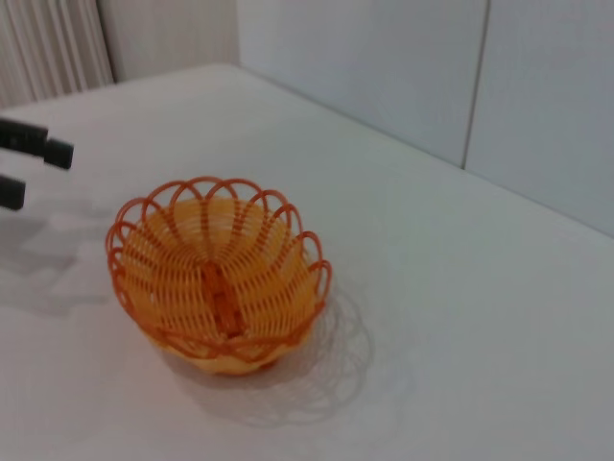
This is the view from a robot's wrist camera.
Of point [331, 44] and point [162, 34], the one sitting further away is point [162, 34].
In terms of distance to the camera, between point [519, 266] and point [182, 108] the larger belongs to point [182, 108].
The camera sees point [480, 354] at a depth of 13.0in.
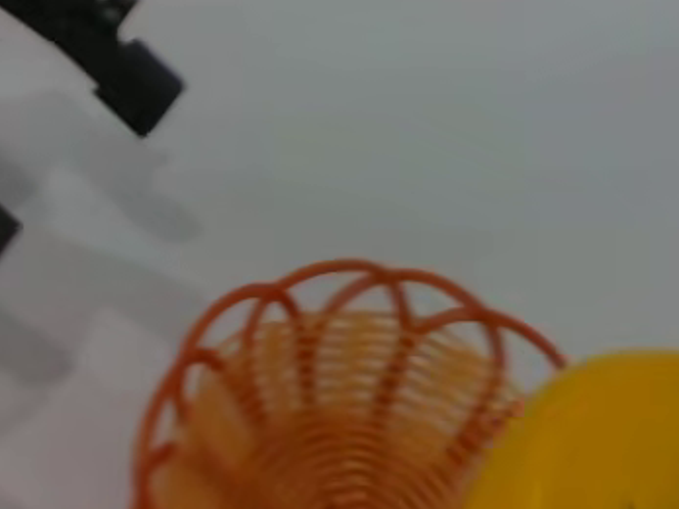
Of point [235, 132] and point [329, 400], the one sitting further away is point [235, 132].
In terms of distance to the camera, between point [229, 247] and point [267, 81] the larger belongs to point [267, 81].
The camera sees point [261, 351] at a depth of 11.6in.
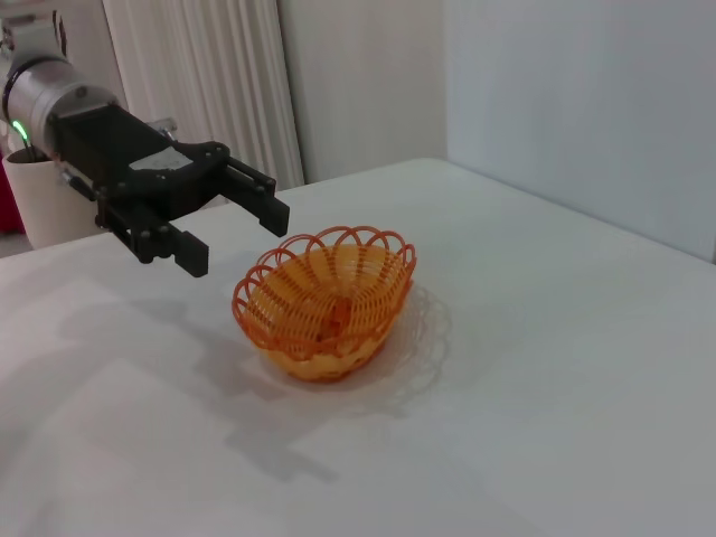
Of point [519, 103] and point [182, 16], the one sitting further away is point [182, 16].
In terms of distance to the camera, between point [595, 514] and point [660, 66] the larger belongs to point [660, 66].
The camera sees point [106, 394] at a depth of 17.9in.
